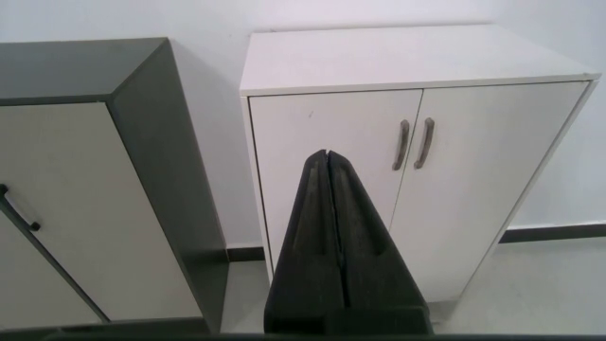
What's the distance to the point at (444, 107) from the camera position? Somewhere near 436 mm.
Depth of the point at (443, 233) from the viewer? Around 620 mm.
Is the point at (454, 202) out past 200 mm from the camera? Yes.
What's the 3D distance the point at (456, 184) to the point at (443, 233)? Estimated: 134 mm.
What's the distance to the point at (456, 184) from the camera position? That's 534 mm.
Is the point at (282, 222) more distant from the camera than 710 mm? No.
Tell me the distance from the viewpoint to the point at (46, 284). The camera is 632 mm from the point at (46, 284).
